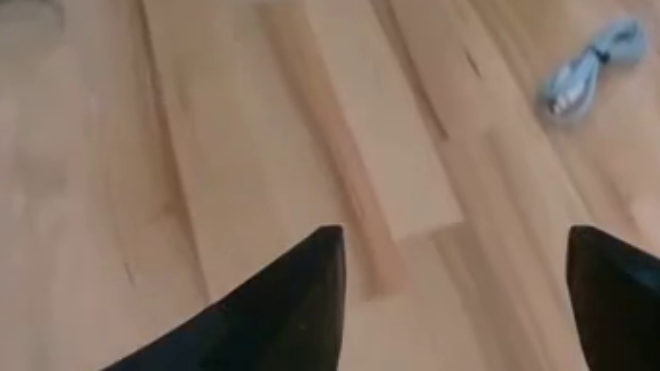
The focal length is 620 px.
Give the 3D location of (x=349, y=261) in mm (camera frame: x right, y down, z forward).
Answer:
(11, 37, 311)

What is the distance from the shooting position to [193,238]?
1.022ft

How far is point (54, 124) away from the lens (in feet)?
1.107

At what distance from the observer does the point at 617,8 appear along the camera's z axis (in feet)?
1.366

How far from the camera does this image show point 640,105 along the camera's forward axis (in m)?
0.373

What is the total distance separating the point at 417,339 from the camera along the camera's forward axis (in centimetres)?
29.4

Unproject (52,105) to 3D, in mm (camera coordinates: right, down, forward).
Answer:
(-145, -43, 342)

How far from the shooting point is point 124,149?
33.3 cm

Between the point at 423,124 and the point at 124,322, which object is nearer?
the point at 124,322

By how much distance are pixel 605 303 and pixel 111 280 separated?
0.255 meters

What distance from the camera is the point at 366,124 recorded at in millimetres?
350

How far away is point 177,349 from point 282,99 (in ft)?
0.971

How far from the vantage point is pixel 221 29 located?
0.377 m

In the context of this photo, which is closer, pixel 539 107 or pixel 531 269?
pixel 531 269

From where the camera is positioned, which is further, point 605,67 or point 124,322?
point 605,67

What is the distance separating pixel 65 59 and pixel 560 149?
0.286 m

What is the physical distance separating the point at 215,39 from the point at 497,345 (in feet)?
0.771
